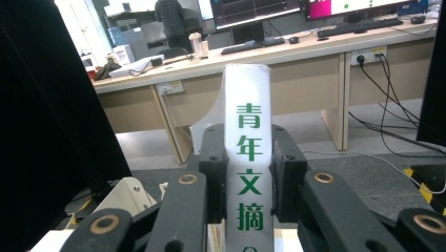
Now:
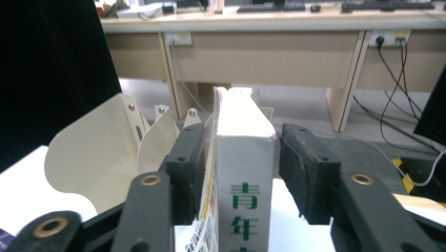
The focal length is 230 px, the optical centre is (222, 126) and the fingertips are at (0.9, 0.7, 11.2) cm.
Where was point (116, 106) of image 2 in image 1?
[122, 190]
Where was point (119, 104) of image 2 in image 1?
[124, 188]
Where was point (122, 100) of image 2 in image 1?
[127, 183]
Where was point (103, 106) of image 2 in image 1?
[111, 193]
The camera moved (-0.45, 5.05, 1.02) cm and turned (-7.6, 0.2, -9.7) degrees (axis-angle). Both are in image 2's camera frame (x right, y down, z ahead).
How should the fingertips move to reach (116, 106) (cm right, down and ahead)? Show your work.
In image 1: (122, 190)
Lens distortion: small
With the camera's turn undone = (122, 190) rotated by (7.6, -0.2, 9.7) degrees = (117, 141)
Disparity in y = 141 - 106 = 35 px
Pixels from centre = 141 - 126 = 15 px
Depth = (focal length × move down - pixels from centre × move ahead) / disparity = (230 × 5.05 - 15 × 1.02) / 35 = (1161.5 - 15.3) / 35 = 1146.2 / 35 = 32.7 cm
Right of the camera ≈ -15.2 cm
Down from the camera ≈ -2.8 cm
Offset = (right, down, depth) - fingertips = (-15.2, -2.8, 32.7) - (0.9, 0.7, 11.2) = (-16.1, -3.5, 21.5) cm
Between the fingers? no
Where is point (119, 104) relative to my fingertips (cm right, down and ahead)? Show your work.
In image 1: (124, 188)
Lens distortion: small
With the camera's turn undone = (124, 188) rotated by (7.6, -0.2, 9.7) degrees = (119, 140)
Disparity in y = 140 - 104 = 36 px
Pixels from centre = 140 - 126 = 14 px
Depth = (focal length × move down - pixels from centre × move ahead) / disparity = (230 × 5.05 - 14 × 1.02) / 36 = (1161.5 - 14.28) / 36 = 1147.22 / 36 = 31.9 cm
Right of the camera ≈ -14.5 cm
Down from the camera ≈ -3.1 cm
Offset = (right, down, depth) - fingertips = (-14.5, -3.1, 31.9) - (0.9, 0.7, 11.2) = (-15.4, -3.8, 20.7) cm
Between the fingers? no
